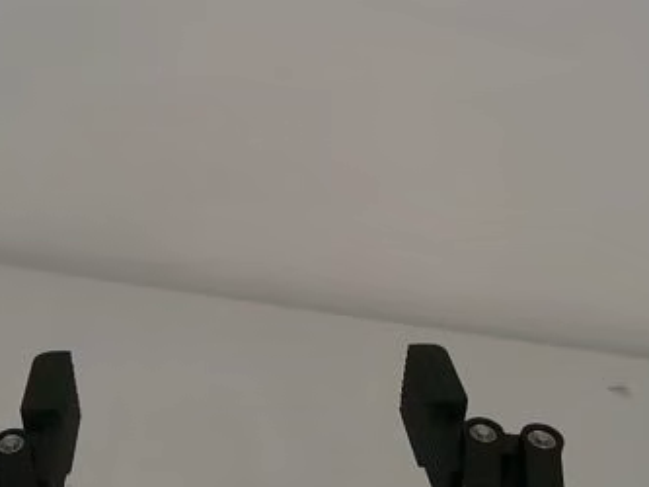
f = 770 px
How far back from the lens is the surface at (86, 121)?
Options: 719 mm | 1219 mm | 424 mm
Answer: 424 mm
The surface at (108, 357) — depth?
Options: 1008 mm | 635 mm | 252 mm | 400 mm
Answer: 400 mm
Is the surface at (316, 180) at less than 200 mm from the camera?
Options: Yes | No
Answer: No
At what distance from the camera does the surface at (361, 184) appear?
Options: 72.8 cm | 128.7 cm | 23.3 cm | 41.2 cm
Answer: 41.2 cm
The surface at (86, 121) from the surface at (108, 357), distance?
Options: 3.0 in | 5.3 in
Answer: 5.3 in
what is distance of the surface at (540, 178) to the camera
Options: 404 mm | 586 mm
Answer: 404 mm
